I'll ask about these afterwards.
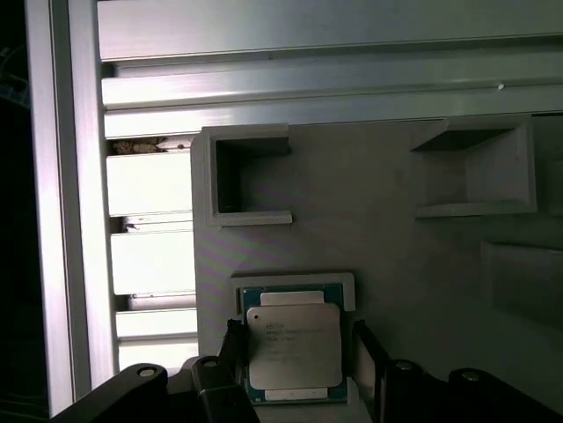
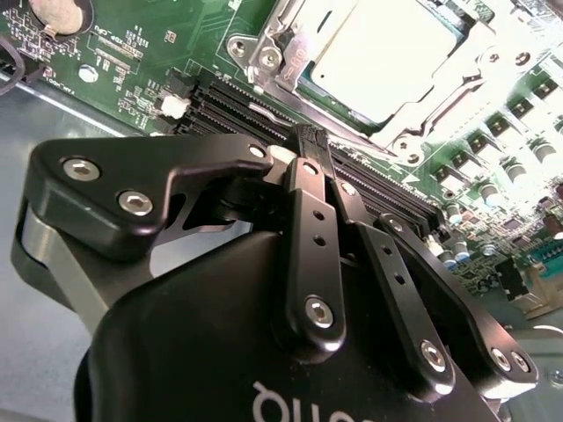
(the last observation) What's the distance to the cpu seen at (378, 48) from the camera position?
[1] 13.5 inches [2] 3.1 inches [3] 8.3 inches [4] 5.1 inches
4
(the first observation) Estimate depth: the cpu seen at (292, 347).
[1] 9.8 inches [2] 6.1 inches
2
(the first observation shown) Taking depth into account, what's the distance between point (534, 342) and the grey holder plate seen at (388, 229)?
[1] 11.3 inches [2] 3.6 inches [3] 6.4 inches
2
